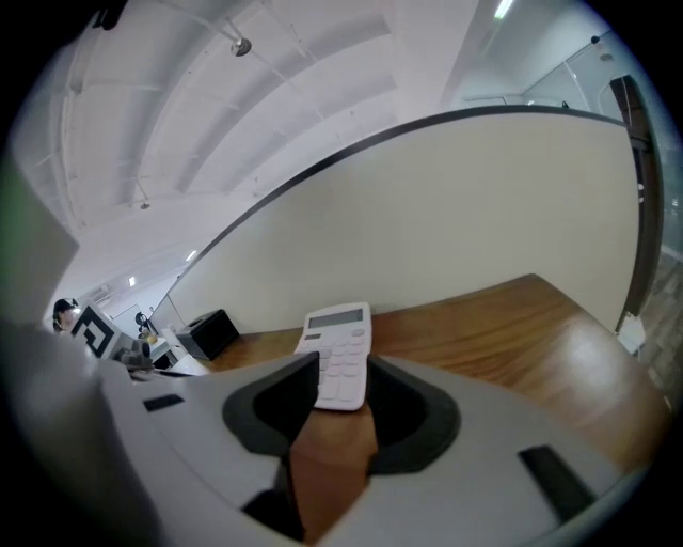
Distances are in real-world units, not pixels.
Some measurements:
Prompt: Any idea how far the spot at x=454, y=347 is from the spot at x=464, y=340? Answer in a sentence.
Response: As the crow flies, the spot at x=454, y=347 to the spot at x=464, y=340 is 16 mm.

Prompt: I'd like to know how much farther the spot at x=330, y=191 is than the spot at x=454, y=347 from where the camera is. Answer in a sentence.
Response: Relative to the camera, the spot at x=330, y=191 is deeper than the spot at x=454, y=347 by 73 mm.

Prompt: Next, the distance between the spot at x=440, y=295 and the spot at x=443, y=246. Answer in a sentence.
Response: Taking depth into account, the spot at x=440, y=295 and the spot at x=443, y=246 are 78 mm apart.

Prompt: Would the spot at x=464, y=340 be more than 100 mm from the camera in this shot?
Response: yes

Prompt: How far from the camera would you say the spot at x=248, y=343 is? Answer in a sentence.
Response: Relative to the camera, the spot at x=248, y=343 sits at a depth of 358 mm.

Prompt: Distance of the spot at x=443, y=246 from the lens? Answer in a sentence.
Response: The scene depth at the spot at x=443, y=246 is 205 mm.

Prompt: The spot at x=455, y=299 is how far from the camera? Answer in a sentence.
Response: The spot at x=455, y=299 lies at roughly 219 mm from the camera.

